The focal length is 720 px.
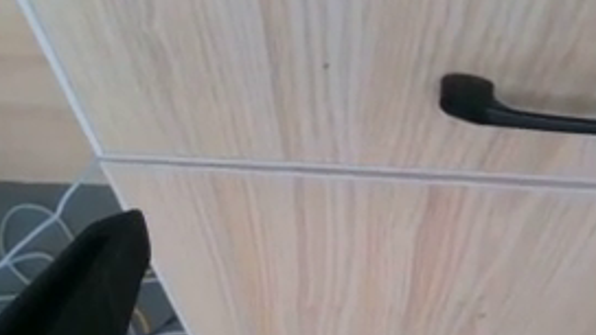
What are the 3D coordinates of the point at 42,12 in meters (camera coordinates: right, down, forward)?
(-0.093, -0.056, 0.289)

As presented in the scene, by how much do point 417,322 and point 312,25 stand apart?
31.6 centimetres

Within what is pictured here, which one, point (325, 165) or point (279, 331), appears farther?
point (279, 331)

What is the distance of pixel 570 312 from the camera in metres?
0.495

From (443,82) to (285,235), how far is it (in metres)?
0.161

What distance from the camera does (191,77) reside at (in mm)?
310

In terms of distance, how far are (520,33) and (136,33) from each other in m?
0.144

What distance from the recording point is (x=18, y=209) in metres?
1.354

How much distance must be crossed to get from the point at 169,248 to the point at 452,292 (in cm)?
18.6

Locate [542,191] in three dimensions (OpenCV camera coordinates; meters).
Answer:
(0.124, 0.012, 0.362)

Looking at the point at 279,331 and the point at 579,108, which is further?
the point at 279,331

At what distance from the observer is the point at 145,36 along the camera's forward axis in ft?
0.961

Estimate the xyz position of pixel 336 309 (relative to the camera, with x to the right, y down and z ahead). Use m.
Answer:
(0.028, 0.103, 0.517)

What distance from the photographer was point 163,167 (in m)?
0.372

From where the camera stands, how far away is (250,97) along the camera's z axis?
1.039 feet

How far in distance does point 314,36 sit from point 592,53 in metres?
0.107

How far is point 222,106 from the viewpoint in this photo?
0.324 meters

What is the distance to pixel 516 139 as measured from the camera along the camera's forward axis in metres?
0.326

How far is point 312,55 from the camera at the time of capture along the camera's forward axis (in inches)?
11.43

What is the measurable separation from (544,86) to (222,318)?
33.2cm
